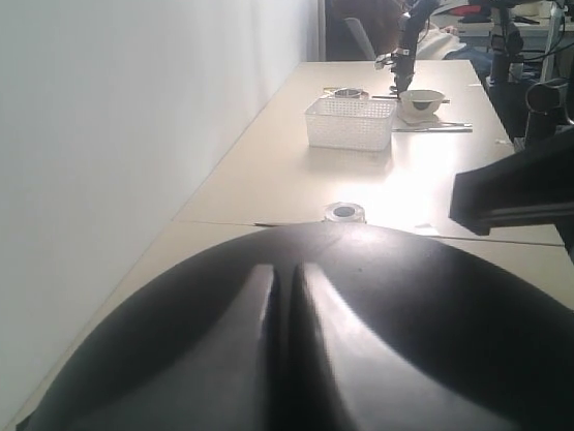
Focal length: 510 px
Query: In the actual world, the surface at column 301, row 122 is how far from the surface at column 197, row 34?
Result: 47.6 centimetres
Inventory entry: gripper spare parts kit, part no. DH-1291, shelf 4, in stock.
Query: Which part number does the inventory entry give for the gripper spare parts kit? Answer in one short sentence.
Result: The part number is DH-1291.
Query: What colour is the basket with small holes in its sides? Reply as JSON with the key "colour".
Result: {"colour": "white"}
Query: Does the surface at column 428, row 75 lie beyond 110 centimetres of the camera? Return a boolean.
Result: true
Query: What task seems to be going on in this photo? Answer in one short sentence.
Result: A robot seems to be set up for handling objects on a table, but the exact task isn't clear.
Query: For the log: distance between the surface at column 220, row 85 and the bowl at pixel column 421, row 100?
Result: 55.8 centimetres
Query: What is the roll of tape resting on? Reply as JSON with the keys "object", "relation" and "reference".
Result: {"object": "roll of tape", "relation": "on", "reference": "table"}
